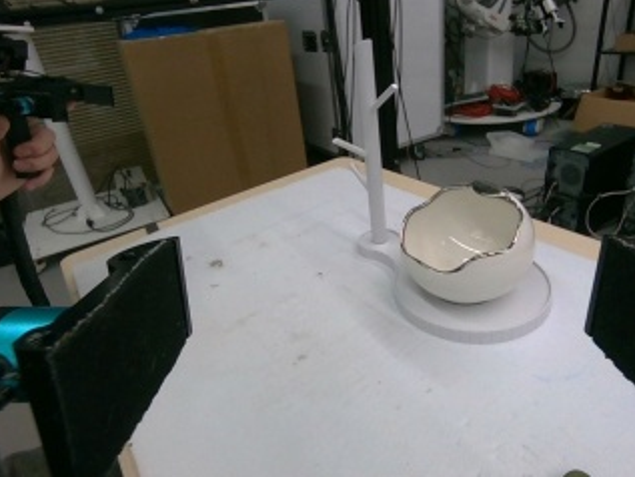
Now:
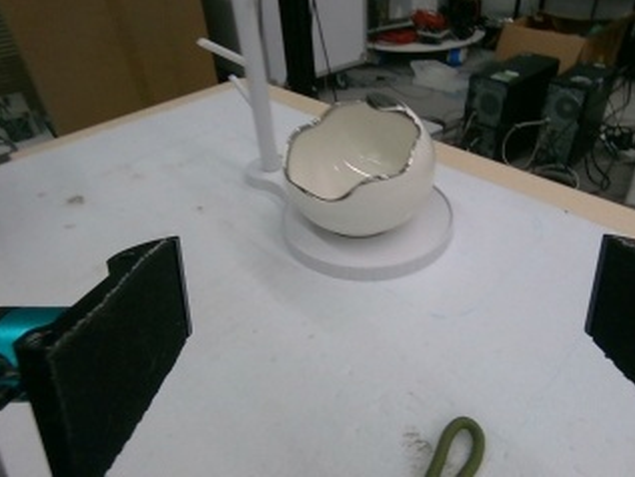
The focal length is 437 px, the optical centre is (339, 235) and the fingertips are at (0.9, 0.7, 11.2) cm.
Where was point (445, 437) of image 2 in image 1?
out of view
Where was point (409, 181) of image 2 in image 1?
[513, 257]
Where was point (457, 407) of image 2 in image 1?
[570, 462]
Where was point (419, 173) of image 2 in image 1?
[521, 250]
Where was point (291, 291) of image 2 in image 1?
[407, 349]
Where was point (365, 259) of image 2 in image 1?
[472, 324]
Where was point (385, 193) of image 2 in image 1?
[492, 267]
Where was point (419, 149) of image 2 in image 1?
[522, 229]
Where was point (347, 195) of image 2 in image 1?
[460, 268]
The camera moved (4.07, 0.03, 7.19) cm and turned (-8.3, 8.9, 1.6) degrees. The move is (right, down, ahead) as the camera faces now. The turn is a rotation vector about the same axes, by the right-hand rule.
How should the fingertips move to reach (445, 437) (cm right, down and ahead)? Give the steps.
Same point in image 1: out of view, so can't triangulate
Depth ≈ 24.8 cm
Right of the camera = (x − centre x) × depth ÷ focal length = (445 − 339) × 24.8 ÷ 437 = 6.0 cm
Down from the camera = (y − centre y) × depth ÷ focal length = (437 − 235) × 24.8 ÷ 437 = 11.5 cm
From the fingertips = (right, down, depth) − fingertips = (6.0, 11.5, 24.8) − (0.9, 0.7, 11.2) = (5.1, 10.8, 13.6) cm
Between the fingers? no
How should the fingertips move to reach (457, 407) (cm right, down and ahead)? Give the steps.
Same point in image 1: (570, 462)
Lens distortion: small
Without the rotation = (570, 462) rotated by (8.3, -8.9, -1.6) degrees = (483, 371)
Shift in y = 371 − 407 = -36 px
Pixels from centre = 371 − 235 = 136 px
Depth = (focal length × move down − pixels from centre × move ahead) ÷ shift = (437 × 0.03 − 136 × 7.19) ÷ (-36) = (13.11 − 977.84) ÷ (-36) = -964.73 ÷ (-36) = 26.8 cm
Right of the camera = (x − centre x) × depth ÷ focal length = (457 − 339) × 26.8 ÷ 437 = 7.2 cm
Down from the camera = (y − centre y) × depth ÷ focal length = (407 − 235) × 26.8 ÷ 437 = 10.5 cm
From the fingertips = (right, down, depth) − fingertips = (7.2, 10.5, 26.8) − (0.9, 0.7, 11.2) = (6.3, 9.8, 15.6) cm
Between the fingers? no
